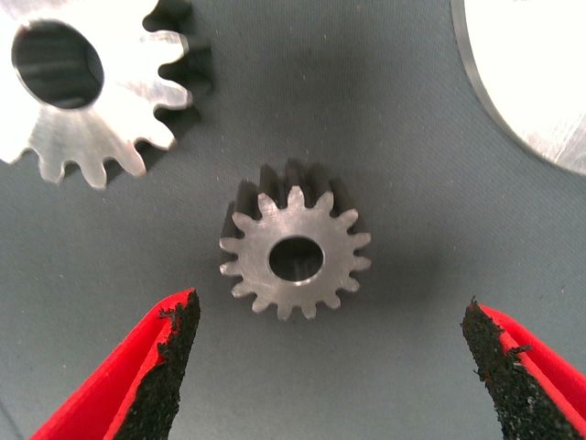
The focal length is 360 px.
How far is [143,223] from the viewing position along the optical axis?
0.119 meters

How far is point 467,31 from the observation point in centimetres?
9.4

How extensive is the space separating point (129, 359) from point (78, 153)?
45 mm

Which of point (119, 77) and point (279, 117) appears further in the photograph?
point (279, 117)

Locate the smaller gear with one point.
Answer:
(295, 258)

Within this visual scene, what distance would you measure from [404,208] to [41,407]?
0.176 m

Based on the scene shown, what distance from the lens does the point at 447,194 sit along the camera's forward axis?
0.122m

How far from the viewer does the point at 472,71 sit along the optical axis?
0.101 metres

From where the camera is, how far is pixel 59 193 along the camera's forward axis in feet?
0.371

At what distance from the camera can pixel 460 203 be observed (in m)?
0.124

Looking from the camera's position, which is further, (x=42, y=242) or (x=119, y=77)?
(x=42, y=242)

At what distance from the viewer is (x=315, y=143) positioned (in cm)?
11.1

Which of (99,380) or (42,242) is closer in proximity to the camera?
(99,380)

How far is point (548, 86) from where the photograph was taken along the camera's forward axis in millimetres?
100

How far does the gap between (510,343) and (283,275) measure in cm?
5.9

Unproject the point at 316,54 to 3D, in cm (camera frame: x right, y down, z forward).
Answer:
(0.5, -4.8, 10.0)

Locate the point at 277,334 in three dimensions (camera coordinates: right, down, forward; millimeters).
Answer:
(-9, 45, 146)

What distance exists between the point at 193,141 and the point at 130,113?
0.034 meters
